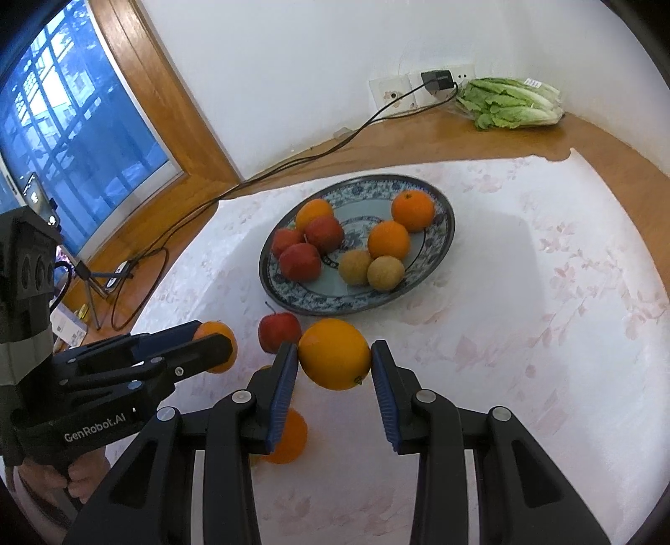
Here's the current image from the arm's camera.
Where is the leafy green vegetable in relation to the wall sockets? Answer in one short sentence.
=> The leafy green vegetable is on the wooden surface next to the wall sockets, to their right.
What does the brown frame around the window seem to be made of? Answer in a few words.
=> Wood, by the look of it.
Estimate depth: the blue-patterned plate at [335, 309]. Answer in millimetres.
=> 176 millimeters
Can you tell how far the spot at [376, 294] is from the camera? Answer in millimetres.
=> 178 millimeters
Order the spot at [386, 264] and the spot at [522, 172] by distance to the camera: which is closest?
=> The spot at [386, 264]
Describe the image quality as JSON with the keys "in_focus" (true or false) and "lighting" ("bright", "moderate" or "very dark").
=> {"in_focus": true, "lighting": "moderate"}
